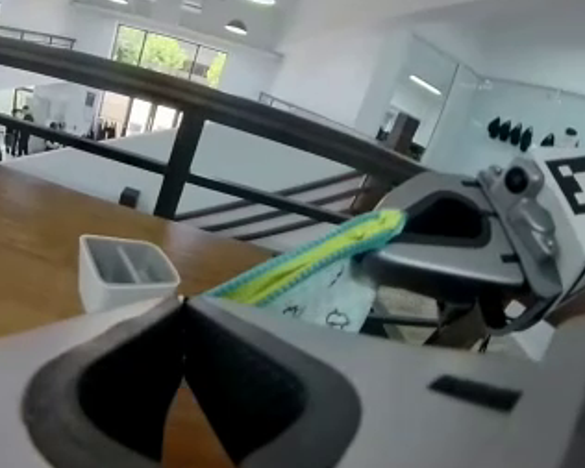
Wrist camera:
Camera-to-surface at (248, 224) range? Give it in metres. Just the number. 2.50
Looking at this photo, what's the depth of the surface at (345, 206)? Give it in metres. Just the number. 2.69
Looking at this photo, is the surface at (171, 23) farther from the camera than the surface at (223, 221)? Yes
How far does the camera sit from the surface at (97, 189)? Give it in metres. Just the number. 1.92
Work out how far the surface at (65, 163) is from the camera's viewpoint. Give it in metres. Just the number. 1.72
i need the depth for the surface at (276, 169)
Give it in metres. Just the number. 2.28
